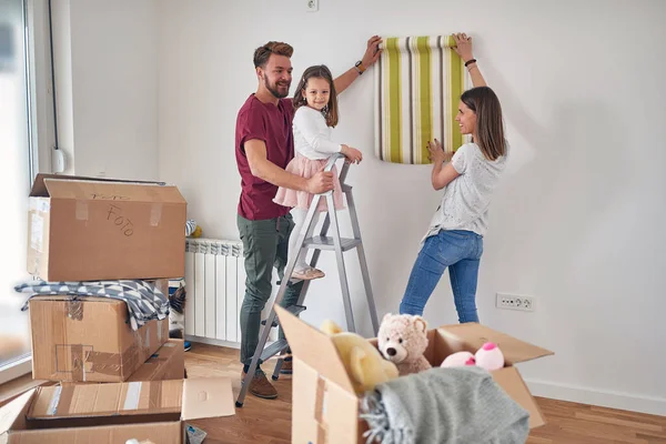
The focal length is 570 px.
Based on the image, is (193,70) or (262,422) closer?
(262,422)

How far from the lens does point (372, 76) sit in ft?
9.50

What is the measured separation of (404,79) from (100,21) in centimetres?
161

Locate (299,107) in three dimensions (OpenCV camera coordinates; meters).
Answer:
(-0.16, -0.54, 2.67)

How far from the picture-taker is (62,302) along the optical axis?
6.43 ft

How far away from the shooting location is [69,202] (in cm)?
191

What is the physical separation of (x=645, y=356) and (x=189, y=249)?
2400mm

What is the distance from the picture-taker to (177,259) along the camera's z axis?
2.12 meters

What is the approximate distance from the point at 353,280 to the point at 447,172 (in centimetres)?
88

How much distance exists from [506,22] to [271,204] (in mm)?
1391

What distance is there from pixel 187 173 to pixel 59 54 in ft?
3.03

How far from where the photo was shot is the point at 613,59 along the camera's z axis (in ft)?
8.25

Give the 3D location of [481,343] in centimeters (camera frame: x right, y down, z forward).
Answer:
(39, 32, 149)

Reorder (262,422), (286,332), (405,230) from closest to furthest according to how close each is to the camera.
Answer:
(286,332) < (262,422) < (405,230)

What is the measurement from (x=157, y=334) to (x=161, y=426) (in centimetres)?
58

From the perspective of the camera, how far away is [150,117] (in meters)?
3.35

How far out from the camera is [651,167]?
2520 millimetres

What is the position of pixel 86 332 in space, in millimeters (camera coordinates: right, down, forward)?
(-857, 383, 1965)

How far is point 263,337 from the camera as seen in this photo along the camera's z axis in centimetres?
253

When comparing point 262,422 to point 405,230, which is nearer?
point 262,422

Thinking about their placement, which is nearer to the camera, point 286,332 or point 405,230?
point 286,332

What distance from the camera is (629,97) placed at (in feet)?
8.25

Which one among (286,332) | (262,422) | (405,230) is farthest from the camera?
(405,230)
